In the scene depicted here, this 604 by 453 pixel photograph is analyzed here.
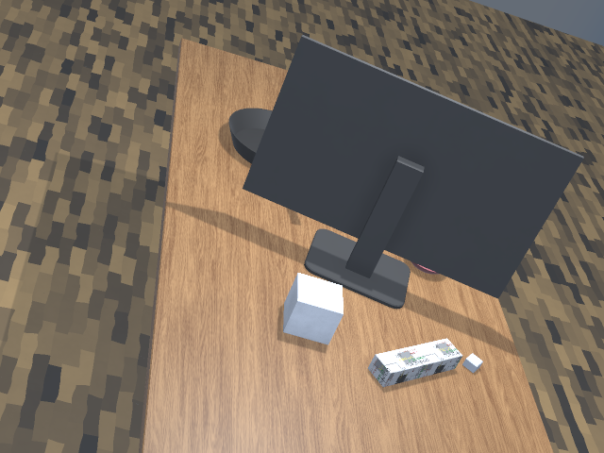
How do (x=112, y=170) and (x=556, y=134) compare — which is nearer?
(x=112, y=170)

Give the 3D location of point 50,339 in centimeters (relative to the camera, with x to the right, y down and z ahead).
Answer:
(-67.5, 30.3, 258.0)

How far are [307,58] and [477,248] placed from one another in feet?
1.679

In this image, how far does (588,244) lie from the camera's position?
4.168 metres

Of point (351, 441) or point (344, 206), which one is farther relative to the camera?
point (344, 206)

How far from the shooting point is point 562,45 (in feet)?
20.983

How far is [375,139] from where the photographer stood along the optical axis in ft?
6.077

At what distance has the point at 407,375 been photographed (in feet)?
5.748

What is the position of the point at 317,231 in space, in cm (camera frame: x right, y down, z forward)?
(3.3, 1.1, 205.3)

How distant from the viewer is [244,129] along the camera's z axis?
7.597ft

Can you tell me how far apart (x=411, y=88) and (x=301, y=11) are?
3536 millimetres

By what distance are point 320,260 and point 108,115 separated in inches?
74.12

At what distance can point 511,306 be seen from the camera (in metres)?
3.540

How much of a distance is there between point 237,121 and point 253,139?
0.057m

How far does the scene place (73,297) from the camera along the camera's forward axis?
2743mm

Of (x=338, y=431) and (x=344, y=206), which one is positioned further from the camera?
(x=344, y=206)

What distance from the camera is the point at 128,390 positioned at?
253.2 centimetres
